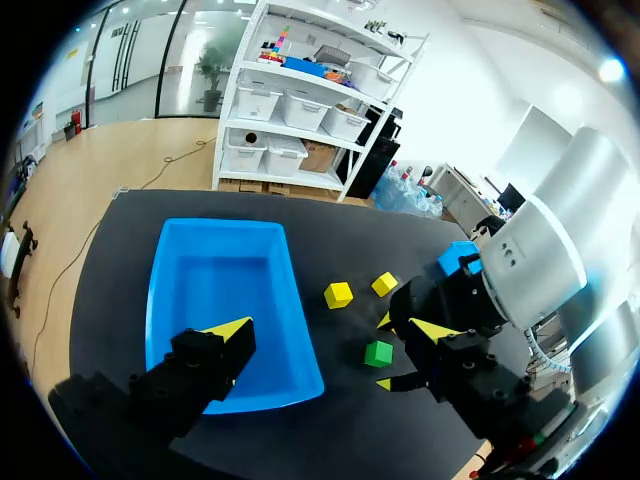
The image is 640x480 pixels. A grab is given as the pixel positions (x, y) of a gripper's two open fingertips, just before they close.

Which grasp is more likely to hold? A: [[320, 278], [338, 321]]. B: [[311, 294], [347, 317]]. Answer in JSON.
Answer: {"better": "A", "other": "slips"}

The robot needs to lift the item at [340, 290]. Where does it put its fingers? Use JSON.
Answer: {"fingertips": [[320, 283], [353, 309]]}

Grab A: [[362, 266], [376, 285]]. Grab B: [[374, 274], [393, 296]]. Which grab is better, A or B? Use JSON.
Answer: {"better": "B", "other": "finger_hits_object"}

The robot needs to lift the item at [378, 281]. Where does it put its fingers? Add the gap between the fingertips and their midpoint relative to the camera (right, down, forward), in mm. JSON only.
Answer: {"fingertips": [[369, 283], [393, 289]], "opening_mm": 57, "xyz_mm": [97, 79, 382]}

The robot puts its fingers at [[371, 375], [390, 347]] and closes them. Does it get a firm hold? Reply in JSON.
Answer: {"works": true}

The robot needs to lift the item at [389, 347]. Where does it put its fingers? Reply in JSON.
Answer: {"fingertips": [[355, 350], [393, 361]]}

